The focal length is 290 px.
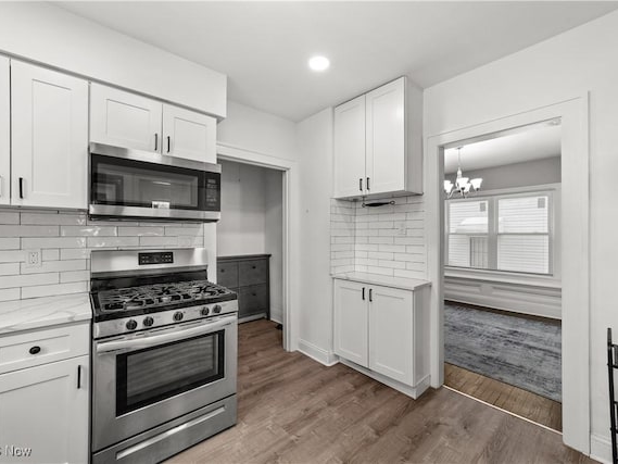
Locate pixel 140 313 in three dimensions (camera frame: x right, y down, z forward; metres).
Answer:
(-0.97, 0.47, 1.73)

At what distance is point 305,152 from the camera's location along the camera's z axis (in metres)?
3.43

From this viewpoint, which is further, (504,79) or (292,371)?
(292,371)

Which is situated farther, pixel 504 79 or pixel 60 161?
pixel 504 79

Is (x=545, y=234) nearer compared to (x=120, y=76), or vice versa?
(x=120, y=76)

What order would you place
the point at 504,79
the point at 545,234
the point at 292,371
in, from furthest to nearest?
the point at 545,234
the point at 292,371
the point at 504,79

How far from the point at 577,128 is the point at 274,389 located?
9.85 ft

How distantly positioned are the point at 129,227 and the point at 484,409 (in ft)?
10.2

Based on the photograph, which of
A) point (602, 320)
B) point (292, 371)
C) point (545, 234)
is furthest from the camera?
point (545, 234)

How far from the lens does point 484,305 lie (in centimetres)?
534

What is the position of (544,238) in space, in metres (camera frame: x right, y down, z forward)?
(3.98, 0.11, 4.79)

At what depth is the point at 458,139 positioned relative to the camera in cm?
243

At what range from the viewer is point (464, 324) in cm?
441

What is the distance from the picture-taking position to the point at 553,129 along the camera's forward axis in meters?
3.56

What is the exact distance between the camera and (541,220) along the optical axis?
15.9ft

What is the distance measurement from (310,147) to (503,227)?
412 cm

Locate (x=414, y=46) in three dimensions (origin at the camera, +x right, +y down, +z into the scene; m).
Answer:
(0.76, -1.34, 2.08)

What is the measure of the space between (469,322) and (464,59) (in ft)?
12.6

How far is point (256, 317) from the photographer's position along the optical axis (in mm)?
4584

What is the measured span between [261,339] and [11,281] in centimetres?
252

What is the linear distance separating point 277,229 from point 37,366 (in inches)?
130

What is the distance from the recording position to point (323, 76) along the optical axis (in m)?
2.52

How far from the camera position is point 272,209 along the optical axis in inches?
185
